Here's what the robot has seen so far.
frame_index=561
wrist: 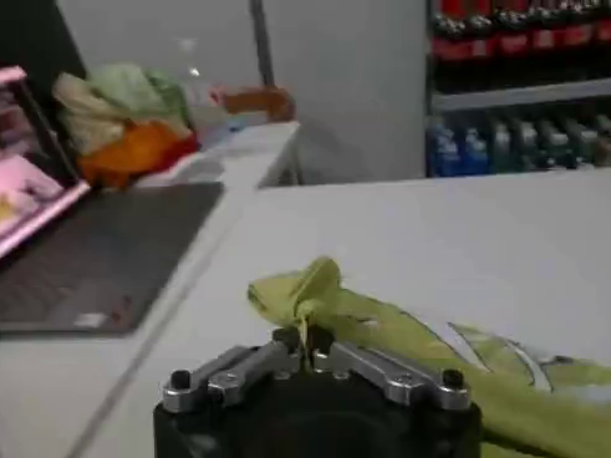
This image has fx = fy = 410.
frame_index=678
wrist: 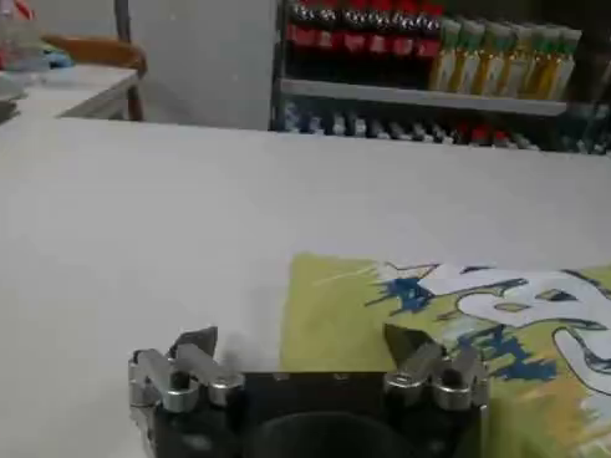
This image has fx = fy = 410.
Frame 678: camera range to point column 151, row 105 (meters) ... 1.81
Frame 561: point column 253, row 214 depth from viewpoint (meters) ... 0.59
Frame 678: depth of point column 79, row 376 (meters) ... 0.20
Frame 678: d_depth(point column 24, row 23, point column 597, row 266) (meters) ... 0.31
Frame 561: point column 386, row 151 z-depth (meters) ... 1.92
